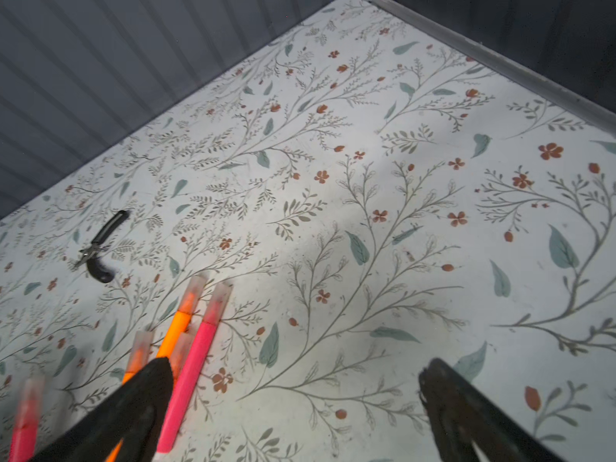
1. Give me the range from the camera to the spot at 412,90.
It's about 301 mm away.
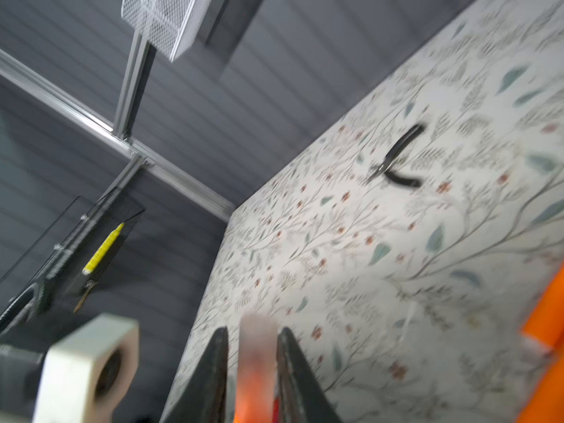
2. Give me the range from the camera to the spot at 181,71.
It's about 570 mm away.
